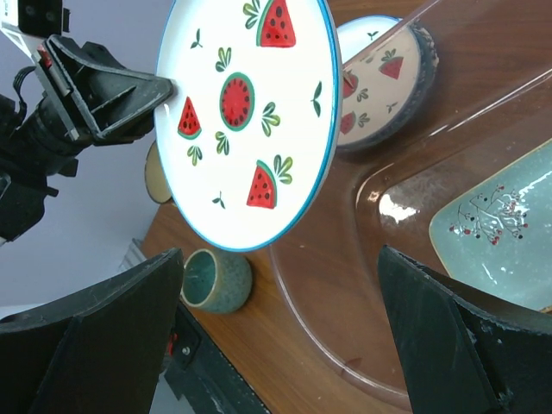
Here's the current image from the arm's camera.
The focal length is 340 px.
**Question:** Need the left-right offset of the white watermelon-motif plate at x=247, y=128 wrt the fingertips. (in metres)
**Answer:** Left: 0.023 metres

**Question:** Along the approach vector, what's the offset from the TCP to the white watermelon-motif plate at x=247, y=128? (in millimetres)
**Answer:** 113 millimetres

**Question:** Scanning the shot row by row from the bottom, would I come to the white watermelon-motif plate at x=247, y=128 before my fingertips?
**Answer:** No

